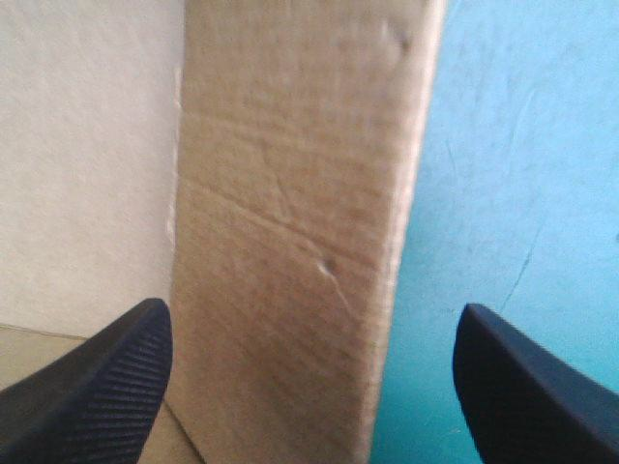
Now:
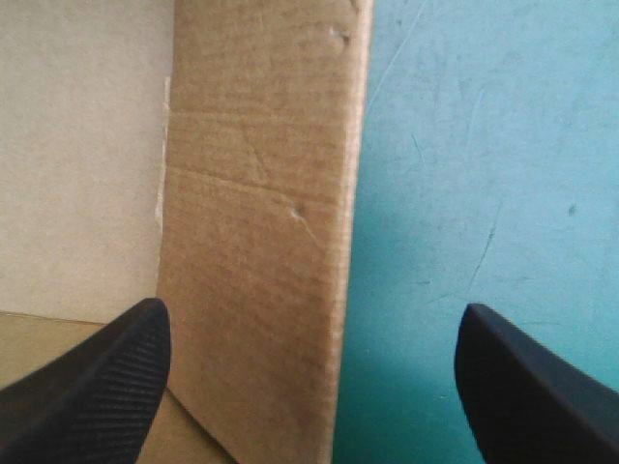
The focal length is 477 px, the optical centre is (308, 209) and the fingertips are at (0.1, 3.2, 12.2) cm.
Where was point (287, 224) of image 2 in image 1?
[314, 279]
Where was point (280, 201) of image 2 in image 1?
[306, 248]
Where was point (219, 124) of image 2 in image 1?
[235, 136]
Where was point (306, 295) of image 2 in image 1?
[333, 369]
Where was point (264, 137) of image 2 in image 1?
[289, 165]
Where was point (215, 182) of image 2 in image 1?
[230, 207]
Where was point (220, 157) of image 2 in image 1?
[236, 177]
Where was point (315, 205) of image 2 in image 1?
[350, 264]
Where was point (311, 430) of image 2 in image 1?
out of view
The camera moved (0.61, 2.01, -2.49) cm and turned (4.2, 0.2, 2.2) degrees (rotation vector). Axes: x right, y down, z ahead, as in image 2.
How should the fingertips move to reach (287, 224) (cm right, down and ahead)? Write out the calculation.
Same point in image 1: (314, 279)
Lens distortion: small
Corrected for the turn = (314, 279) rotated by (-4.2, -0.2, -2.2) degrees = (316, 315)
Parallax in y = 315 - 224 = 91 px
Pixels from centre = 315 - 209 = 106 px
Depth = (focal length * move down - pixels from centre * move ahead) / parallax = (477 * 2.01 - 106 * (-2.49)) / 91 = (958.77 - (-263.94)) / 91 = 1222.71 / 91 = 13.4 cm
Right of the camera = (x - centre x) * depth / focal length = (287 - 308) * 13.4 / 477 = -0.6 cm
Down from the camera = (y - centre y) * depth / focal length = (224 - 209) * 13.4 / 477 = 0.4 cm
Offset = (right, down, depth) - fingertips = (-0.6, 0.4, 13.4) - (0.1, 3.2, 12.2) = (-0.7, -2.8, 1.2) cm
Between the fingers? no
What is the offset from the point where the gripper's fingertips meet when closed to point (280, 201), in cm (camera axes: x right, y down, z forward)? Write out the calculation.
Same point in image 1: (306, 248)
Lens distortion: small
Corrected for the turn = (306, 248) rotated by (-4.2, -0.2, -2.2) degrees = (306, 284)
Parallax in y = 284 - 201 = 83 px
Pixels from centre = 284 - 209 = 75 px
Depth = (focal length * move down - pixels from centre * move ahead) / parallax = (477 * 2.01 - 75 * (-2.49)) / 83 = (958.77 - (-186.75)) / 83 = 1145.52 / 83 = 13.8 cm
Right of the camera = (x - centre x) * depth / focal length = (280 - 308) * 13.8 / 477 = -0.8 cm
Down from the camera = (y - centre y) * depth / focal length = (201 - 209) * 13.8 / 477 = -0.2 cm
Offset = (right, down, depth) - fingertips = (-0.8, -0.2, 13.8) - (0.1, 3.2, 12.2) = (-0.9, -3.4, 1.6) cm
Between the fingers? no
